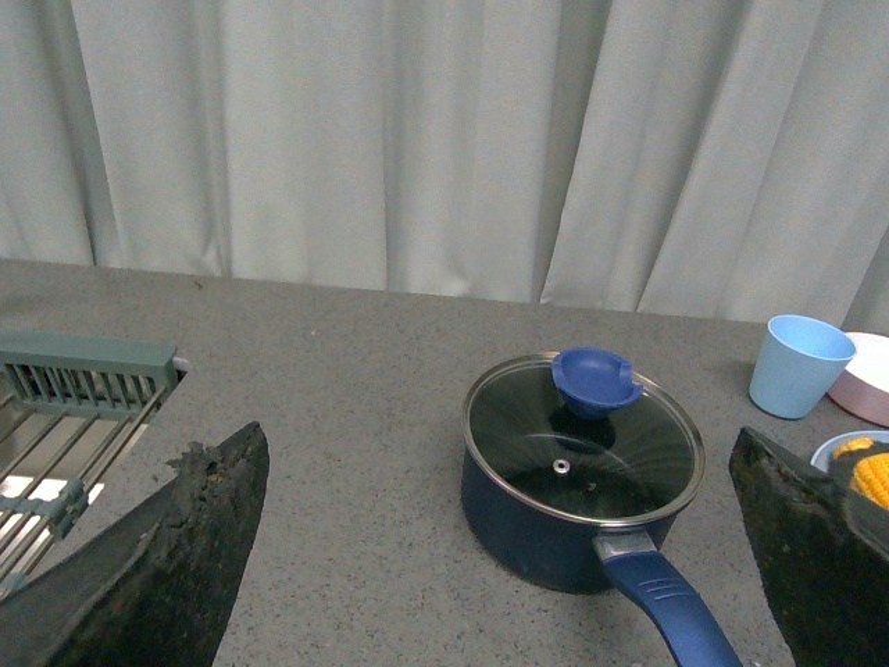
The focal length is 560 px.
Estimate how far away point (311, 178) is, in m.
0.636
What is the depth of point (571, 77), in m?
0.572
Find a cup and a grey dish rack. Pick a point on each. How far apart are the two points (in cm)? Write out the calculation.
Cup: at (803, 353), depth ≈ 50.5 cm
Grey dish rack: at (78, 396), depth ≈ 61.0 cm
Gap in the image plane ≈ 73.8 cm
Depth gap = 61.0 - 50.5 = 10.5 cm
Total distance = √(gap in the image plane² + depth gap²) = √(73.8² + 10.5²) = 74.5 cm
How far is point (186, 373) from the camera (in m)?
0.589
